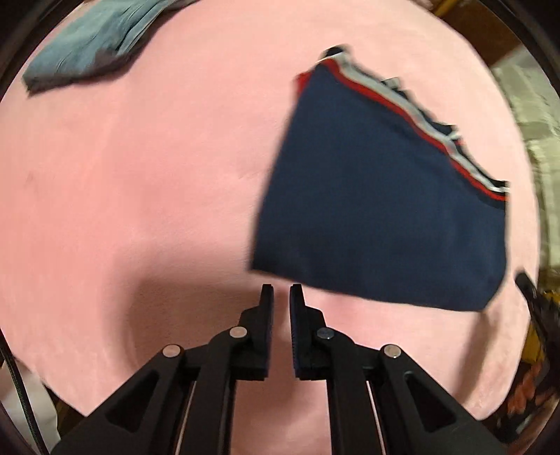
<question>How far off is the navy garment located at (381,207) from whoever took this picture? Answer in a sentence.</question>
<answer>The depth at the navy garment located at (381,207) is 12.9cm.</answer>
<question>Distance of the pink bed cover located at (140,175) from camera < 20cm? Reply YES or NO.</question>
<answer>YES</answer>
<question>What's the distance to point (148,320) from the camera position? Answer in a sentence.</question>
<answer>The distance between the lens and point (148,320) is 11.0cm.</answer>
